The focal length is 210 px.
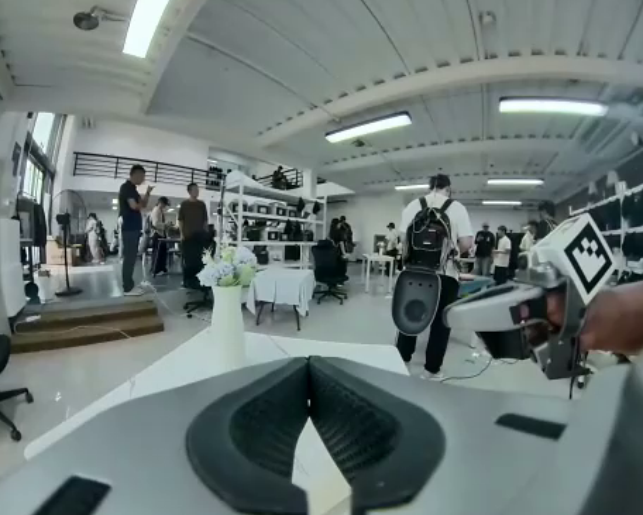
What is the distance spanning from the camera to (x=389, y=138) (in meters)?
3.514

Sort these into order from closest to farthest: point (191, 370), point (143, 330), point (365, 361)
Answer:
point (191, 370) < point (365, 361) < point (143, 330)

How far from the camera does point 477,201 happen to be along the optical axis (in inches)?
197.66

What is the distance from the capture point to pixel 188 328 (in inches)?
85.99

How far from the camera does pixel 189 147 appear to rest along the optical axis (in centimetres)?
477.8

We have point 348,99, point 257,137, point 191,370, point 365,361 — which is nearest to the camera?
point 191,370

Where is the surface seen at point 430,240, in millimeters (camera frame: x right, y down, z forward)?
(747, -115, 1372)

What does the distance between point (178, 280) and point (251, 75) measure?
3499 mm

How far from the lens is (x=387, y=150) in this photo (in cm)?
406.4

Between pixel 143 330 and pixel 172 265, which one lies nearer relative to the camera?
pixel 143 330

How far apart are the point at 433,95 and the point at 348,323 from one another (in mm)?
3161

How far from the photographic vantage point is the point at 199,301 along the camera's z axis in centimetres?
288.1

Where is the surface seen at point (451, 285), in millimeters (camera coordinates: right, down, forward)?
(977, 209, 1457)

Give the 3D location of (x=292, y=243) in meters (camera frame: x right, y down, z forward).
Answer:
(-0.515, -0.254, 3.738)

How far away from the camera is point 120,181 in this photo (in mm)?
3953

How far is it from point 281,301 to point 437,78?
304.0 cm

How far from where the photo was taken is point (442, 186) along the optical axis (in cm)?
157.7

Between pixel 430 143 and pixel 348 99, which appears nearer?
pixel 348 99

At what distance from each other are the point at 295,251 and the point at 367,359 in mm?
3894

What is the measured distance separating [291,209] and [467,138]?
11.389 feet

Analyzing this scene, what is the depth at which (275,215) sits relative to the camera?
3515 millimetres

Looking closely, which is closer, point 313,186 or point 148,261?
point 148,261

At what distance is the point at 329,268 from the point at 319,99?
280.2cm
